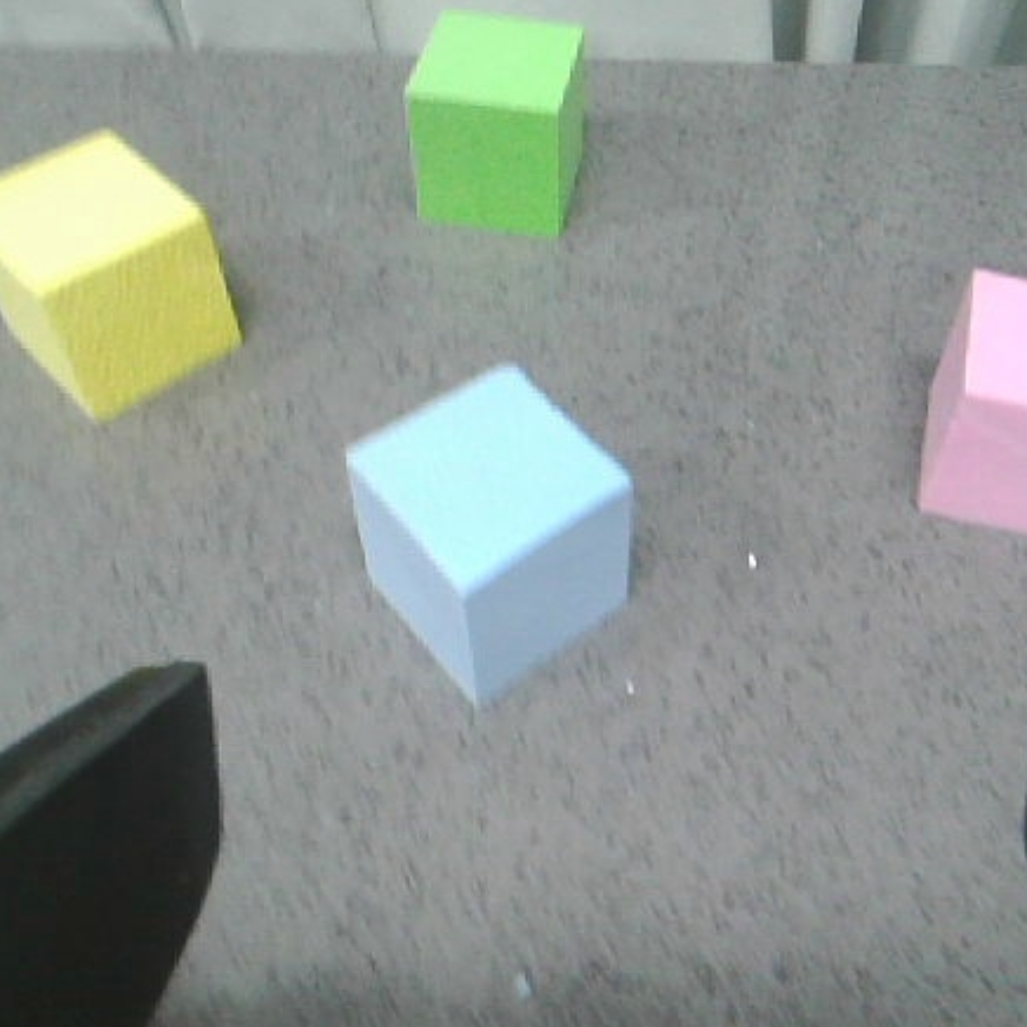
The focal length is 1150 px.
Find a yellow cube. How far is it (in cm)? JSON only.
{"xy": [95, 272], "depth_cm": 37.2}
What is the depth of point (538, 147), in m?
0.451
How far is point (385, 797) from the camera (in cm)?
32.5
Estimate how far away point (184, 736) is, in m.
0.093
